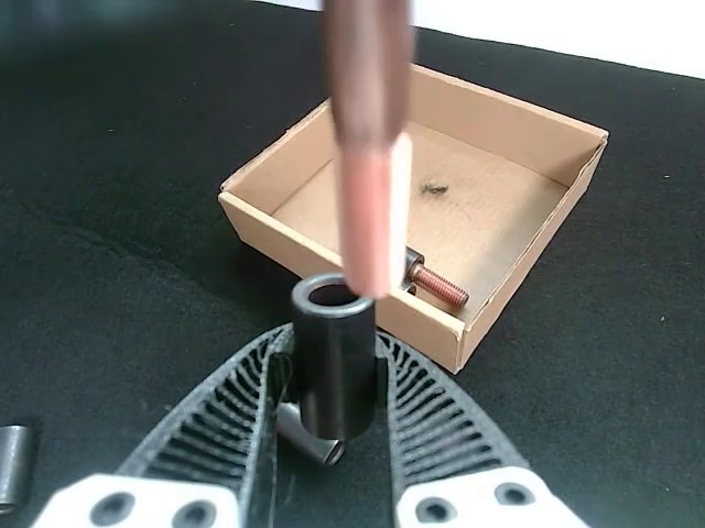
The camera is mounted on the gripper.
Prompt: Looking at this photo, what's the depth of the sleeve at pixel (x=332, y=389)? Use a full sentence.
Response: The range from the camera to the sleeve at pixel (x=332, y=389) is 12.0cm.

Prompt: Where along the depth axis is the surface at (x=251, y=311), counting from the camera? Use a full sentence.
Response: The picture puts the surface at (x=251, y=311) at a depth of 26.9cm.

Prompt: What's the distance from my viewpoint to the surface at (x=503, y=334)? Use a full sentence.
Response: By my estimate, the surface at (x=503, y=334) is 25.0cm from the camera.

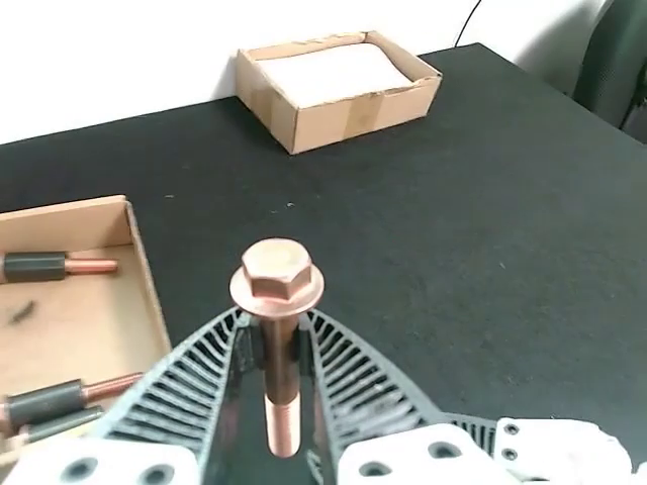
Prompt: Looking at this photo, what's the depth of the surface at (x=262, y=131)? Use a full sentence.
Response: The range from the camera to the surface at (x=262, y=131) is 46.1cm.

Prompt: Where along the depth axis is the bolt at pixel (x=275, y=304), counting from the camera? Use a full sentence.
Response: The picture puts the bolt at pixel (x=275, y=304) at a depth of 11.1cm.

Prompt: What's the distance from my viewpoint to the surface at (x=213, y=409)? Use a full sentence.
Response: By my estimate, the surface at (x=213, y=409) is 8.9cm from the camera.

